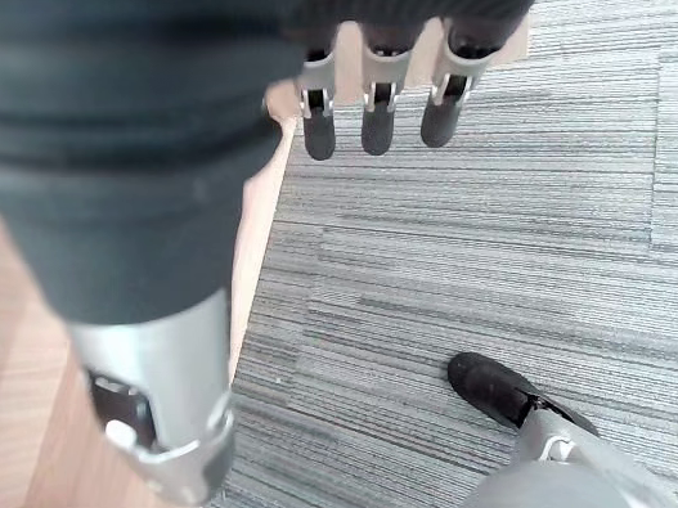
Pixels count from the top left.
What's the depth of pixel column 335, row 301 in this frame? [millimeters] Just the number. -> 633
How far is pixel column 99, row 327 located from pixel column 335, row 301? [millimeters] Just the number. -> 579
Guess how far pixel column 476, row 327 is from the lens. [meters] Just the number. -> 0.565
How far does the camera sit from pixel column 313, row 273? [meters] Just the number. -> 0.661
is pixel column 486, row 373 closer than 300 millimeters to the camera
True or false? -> false
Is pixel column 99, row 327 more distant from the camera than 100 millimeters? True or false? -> false
